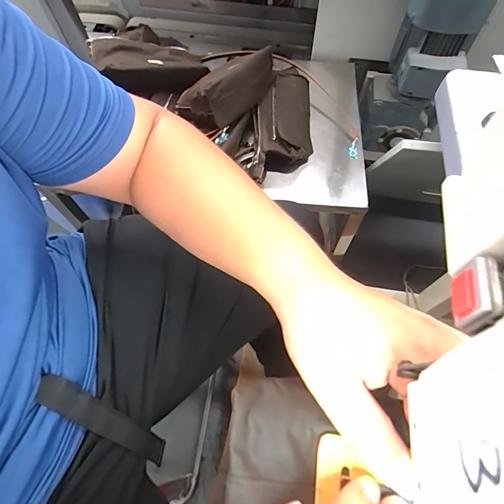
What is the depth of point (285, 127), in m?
0.75
